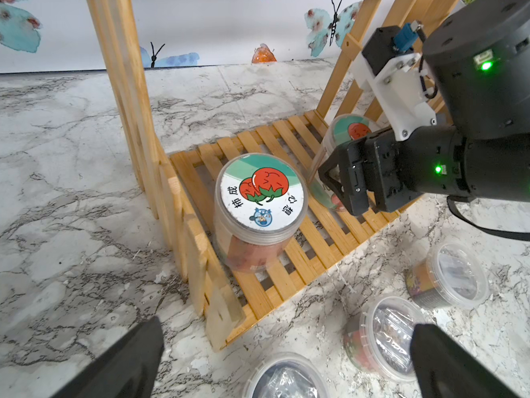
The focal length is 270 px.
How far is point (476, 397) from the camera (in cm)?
6.3
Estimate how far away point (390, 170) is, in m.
0.22
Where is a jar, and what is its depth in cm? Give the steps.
Location: (262, 196)
Edges: (214, 211), (306, 214)
Size in pixels = sqrt((306 - 214)**2 + (214 - 211)**2) = 92 px
Actual size ~ 7.8 cm
Depth = focal length * actual size / size in pixels = 270 * 7.8 / 92 = 22.9 cm
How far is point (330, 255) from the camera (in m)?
0.32
